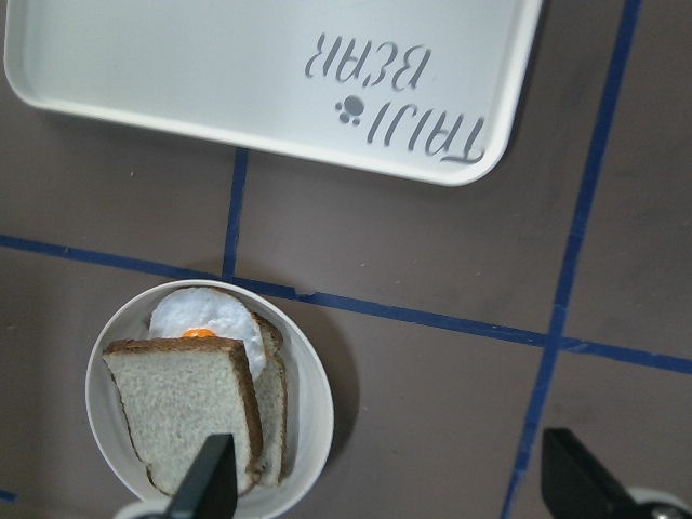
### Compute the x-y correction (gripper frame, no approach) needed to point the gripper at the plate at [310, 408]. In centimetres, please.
Aligning the claw with the plate at [310, 408] in the gripper's own frame takes 4.2 cm to the left and 8.4 cm down.

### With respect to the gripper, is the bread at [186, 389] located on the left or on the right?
left

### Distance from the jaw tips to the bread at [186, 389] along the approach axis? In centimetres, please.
Something like 20.1 cm.

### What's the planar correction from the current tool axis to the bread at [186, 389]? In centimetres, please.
The gripper should go 13.0 cm to the left and 6.0 cm down.

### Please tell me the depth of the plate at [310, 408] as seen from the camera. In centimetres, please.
It's 39.3 cm away.

